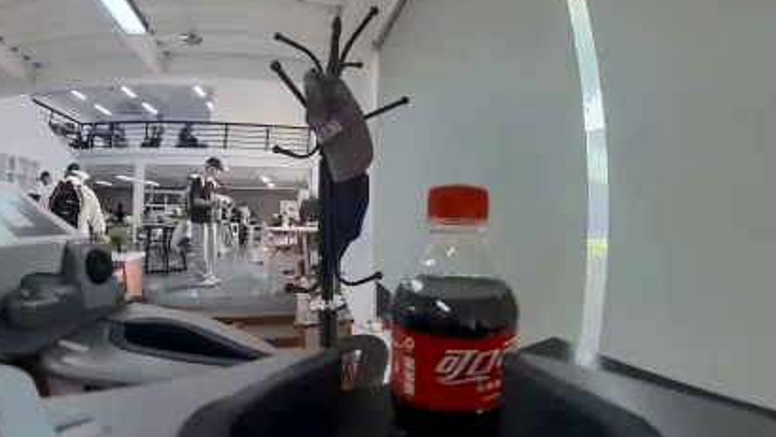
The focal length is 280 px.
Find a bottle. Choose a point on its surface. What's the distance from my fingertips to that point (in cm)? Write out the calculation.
Where the fingertips would meet: pixel (398, 346), depth ≈ 10.7 cm
Bottle: pixel (455, 313), depth ≈ 11.2 cm
Forward = object depth - fingertip depth = 11.2 - 10.7 = 0.5 cm
Right of the fingertips ≈ 2.3 cm
Down from the fingertips ≈ -1.2 cm
Distance = √(forward² + right² + down²) = √(0.5² + 2.3² + (-1.2)²) = 2.6 cm
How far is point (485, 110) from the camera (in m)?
0.855
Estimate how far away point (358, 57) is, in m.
2.182
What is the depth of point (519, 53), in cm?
69.8
